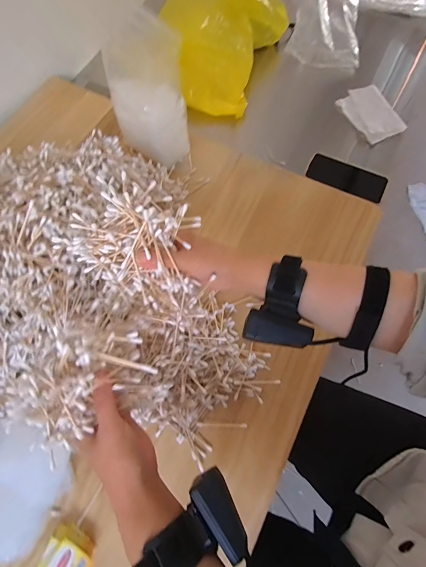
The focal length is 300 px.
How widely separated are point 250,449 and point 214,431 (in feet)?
0.18

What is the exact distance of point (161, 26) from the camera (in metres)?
0.41

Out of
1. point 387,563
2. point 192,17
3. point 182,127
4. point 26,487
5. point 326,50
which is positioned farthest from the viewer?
point 326,50

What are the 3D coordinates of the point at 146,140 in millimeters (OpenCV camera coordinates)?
(-120, -259, 536)

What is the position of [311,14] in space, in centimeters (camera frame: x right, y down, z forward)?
(26.4, -72.4, 80.0)

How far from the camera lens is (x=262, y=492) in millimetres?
401

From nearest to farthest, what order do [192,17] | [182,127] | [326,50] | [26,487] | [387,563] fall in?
[387,563] → [26,487] → [182,127] → [192,17] → [326,50]

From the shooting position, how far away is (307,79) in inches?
31.58

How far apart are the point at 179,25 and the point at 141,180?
18.40 inches

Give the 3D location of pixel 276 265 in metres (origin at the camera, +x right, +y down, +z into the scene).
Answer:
(0.067, -0.019, 0.316)

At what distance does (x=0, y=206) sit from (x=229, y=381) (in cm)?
40.0

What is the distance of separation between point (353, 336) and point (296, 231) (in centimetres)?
28.1

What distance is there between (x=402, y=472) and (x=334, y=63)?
88.8 cm

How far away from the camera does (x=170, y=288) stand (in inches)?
13.89

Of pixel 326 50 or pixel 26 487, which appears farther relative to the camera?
pixel 326 50

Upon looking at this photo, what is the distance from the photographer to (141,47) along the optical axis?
0.44m

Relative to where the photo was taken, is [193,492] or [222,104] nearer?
[193,492]

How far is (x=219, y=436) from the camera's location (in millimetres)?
419

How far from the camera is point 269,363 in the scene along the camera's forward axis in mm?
460

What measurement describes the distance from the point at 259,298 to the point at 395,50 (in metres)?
1.06

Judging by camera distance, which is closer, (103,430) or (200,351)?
(103,430)

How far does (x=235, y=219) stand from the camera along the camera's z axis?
0.57 meters

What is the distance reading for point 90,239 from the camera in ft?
1.02
